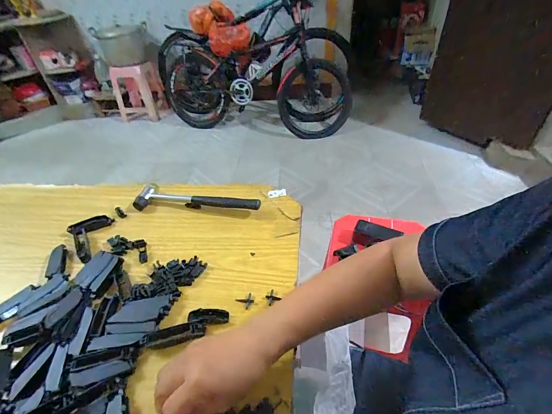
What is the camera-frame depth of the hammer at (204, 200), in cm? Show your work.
Opposite edges: (134, 200), (259, 200)
Actual size across the line of sight ≈ 23.2 cm
Apparent size = 259 - 134 = 125 px
Focal length ≈ 300 px
Depth = focal length × actual size / apparent size = 300 × 23.2 / 125 = 55.7 cm
